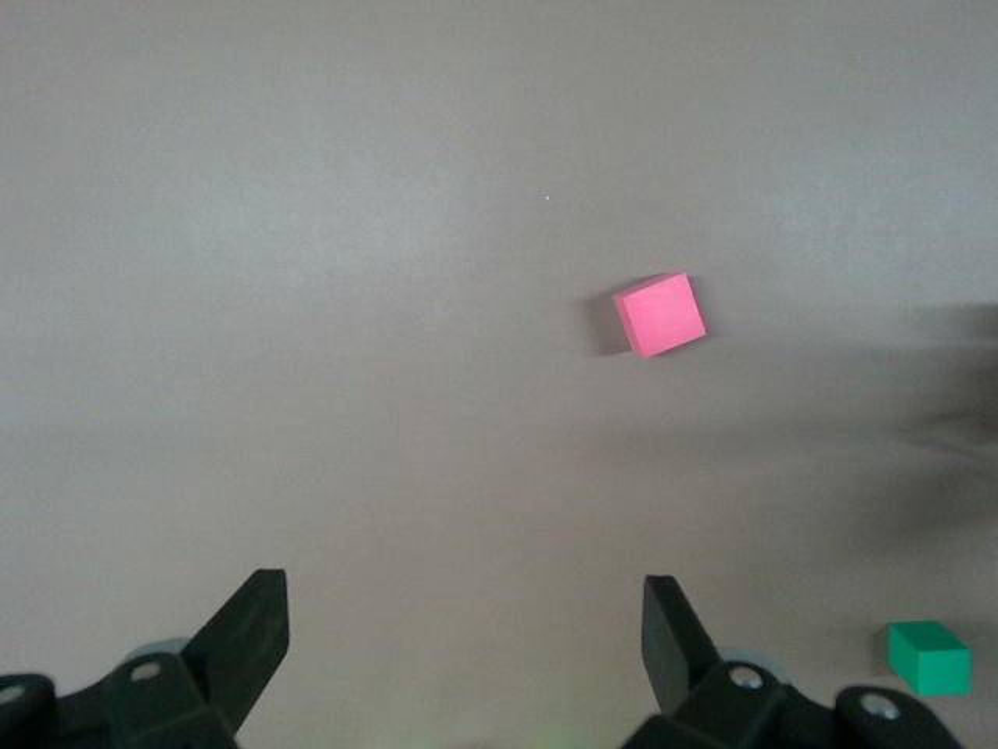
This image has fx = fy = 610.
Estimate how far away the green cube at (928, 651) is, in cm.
58.6
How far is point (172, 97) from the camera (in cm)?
57.9
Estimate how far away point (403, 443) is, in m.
0.629
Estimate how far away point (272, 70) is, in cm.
57.1
